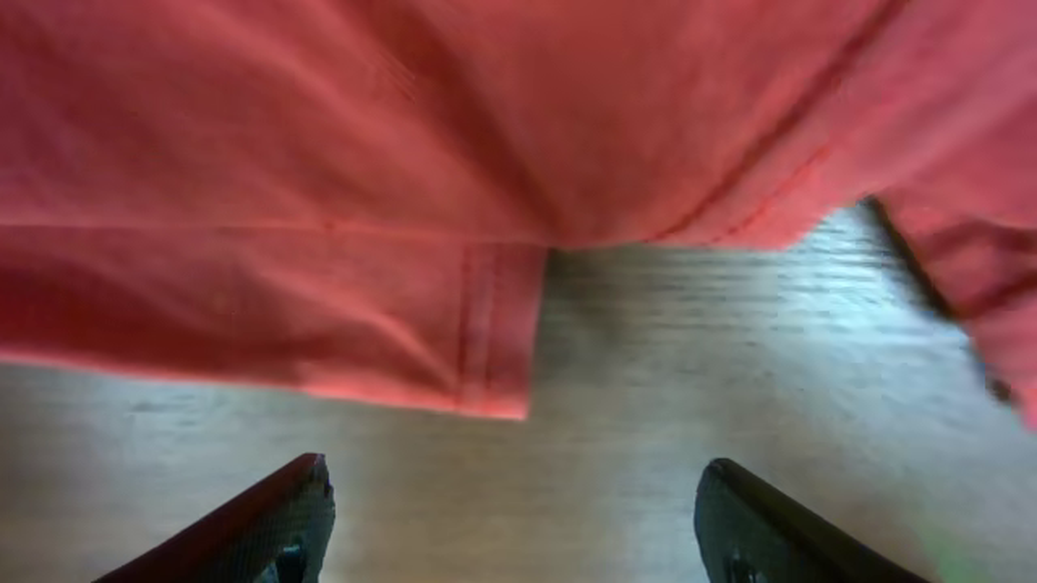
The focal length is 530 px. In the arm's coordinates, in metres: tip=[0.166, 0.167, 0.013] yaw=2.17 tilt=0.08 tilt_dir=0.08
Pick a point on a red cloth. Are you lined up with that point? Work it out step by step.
Red cloth: at (303, 169)
Going straight down, the gripper lands at: (517, 404)
Offset right in the image ≈ -0.039 m
Offset up in the image ≈ 0.050 m
Image right, in the arm's axes = (cos(yaw), sin(yaw)) = (cos(2.17), sin(2.17)) = (-0.564, 0.826)
Image up, in the arm's axes = (-sin(yaw), cos(yaw)) = (-0.826, -0.564)
Move = offset right × image right + offset up × image up = -0.039 × (-0.564, 0.826) + 0.050 × (-0.826, -0.564) = (-0.019, -0.060) m
Goal = tip + move = (0.166, 0.167) + (-0.019, -0.060) = (0.147, 0.107) m
Length of the move = √((-0.019)² + (-0.060)²) = 0.063 m
Lined up (within 0.02 m)? 0.063 ≥ 0.02, so no
